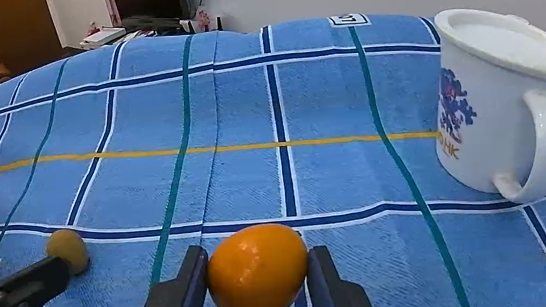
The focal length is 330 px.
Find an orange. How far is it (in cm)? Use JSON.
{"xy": [258, 269], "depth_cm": 10.5}
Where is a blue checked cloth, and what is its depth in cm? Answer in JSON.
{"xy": [169, 114], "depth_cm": 27.4}
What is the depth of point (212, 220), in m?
0.193
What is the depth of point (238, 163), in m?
0.230
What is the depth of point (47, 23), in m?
3.313
